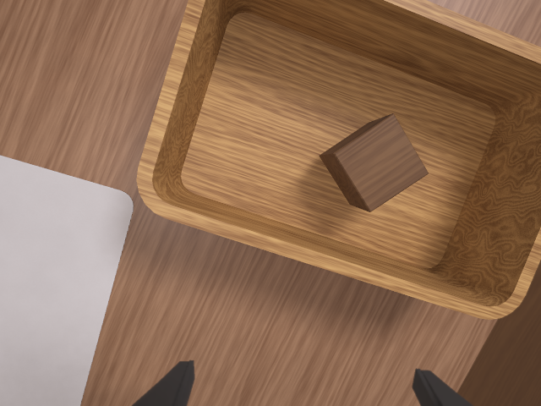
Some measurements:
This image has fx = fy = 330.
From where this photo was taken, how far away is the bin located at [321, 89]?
about 233 millimetres

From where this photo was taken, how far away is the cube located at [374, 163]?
about 197 millimetres

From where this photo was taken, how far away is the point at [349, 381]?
about 263 millimetres

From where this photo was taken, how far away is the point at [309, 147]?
about 237 millimetres

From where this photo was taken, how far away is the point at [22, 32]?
about 220 millimetres

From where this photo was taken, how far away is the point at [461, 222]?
about 245 millimetres

